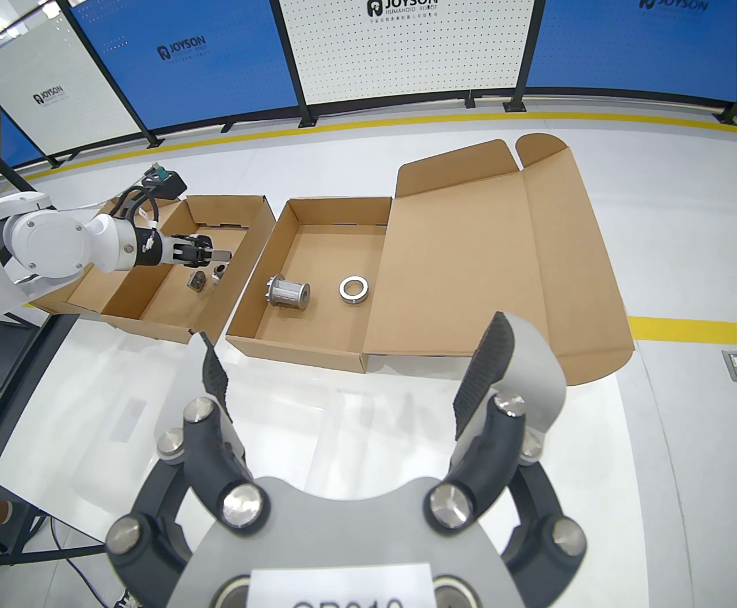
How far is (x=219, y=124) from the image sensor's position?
1.64 metres

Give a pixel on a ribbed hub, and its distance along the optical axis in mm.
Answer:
(288, 291), 444 mm

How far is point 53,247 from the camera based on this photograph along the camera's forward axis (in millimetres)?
291

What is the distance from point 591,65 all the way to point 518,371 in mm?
1990

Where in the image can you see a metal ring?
(354, 289)

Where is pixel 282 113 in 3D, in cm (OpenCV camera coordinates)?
(-41.3, -103.5, 149.9)

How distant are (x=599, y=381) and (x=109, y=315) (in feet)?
2.52

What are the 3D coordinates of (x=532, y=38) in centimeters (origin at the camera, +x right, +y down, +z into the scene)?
(73.9, -111.5, 105.8)

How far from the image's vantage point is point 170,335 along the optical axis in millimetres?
459

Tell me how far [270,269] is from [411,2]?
1279mm

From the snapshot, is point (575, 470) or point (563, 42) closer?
point (575, 470)

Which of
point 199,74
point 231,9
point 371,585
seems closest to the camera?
point 371,585

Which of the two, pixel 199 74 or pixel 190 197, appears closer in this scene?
pixel 190 197

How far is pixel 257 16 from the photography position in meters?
1.13

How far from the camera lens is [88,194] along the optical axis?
168.0cm

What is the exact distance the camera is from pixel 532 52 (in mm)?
1142

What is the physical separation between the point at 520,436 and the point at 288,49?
1718 mm

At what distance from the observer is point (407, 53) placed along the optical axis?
1158 mm

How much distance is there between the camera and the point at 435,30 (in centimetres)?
106.4
